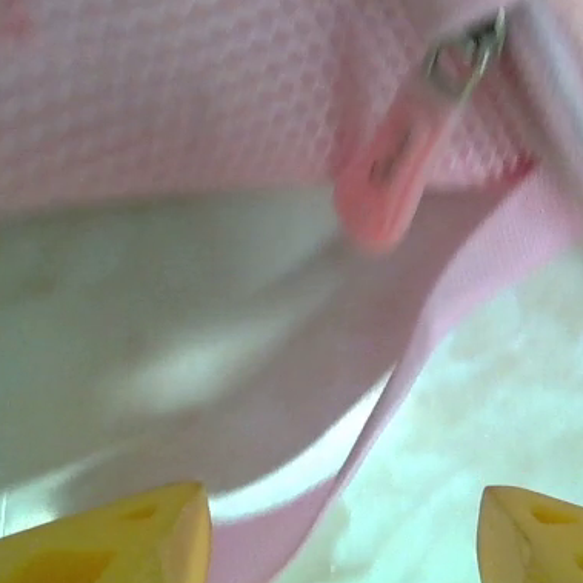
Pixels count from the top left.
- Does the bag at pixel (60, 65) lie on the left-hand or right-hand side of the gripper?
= left
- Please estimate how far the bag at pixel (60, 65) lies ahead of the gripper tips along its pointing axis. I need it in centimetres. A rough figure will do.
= 2
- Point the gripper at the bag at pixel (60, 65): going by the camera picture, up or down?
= up
